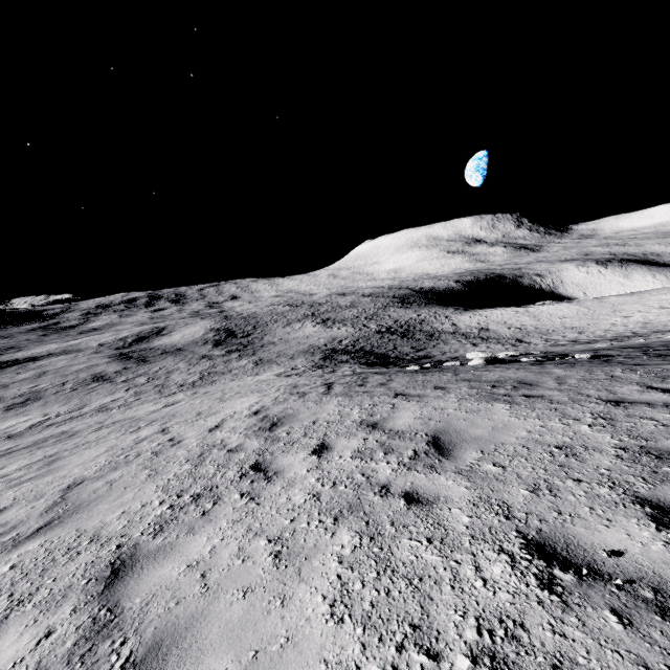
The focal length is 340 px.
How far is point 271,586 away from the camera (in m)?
2.72

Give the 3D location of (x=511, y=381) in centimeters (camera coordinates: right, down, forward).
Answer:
(429, 113, 815)

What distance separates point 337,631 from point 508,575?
1.23 meters

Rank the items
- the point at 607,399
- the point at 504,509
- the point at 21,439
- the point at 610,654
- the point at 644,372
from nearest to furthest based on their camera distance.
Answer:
the point at 610,654 → the point at 504,509 → the point at 607,399 → the point at 644,372 → the point at 21,439

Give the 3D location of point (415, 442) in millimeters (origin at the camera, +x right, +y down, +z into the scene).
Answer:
(1198, 1605, 5012)

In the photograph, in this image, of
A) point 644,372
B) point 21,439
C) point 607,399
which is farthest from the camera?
point 21,439

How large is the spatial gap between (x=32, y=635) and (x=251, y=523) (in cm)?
189

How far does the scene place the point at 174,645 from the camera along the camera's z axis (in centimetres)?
237

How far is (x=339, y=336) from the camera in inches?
1981

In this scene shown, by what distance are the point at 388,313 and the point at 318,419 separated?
60923mm

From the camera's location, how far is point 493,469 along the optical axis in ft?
12.5

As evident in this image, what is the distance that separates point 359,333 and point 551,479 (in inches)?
1878

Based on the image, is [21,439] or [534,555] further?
[21,439]

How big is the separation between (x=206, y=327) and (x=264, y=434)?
70925mm

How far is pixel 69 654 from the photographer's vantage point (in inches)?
98.3

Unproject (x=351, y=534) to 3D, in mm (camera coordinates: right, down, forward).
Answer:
(153, 1885, 3166)

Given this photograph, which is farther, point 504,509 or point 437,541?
point 504,509

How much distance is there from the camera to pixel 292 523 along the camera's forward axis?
11.7ft

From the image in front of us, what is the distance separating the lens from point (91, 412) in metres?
21.9

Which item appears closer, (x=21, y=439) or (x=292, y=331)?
(x=21, y=439)

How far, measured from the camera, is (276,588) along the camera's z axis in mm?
2686

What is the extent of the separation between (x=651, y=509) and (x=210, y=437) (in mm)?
7524

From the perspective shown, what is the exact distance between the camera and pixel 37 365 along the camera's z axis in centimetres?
5016
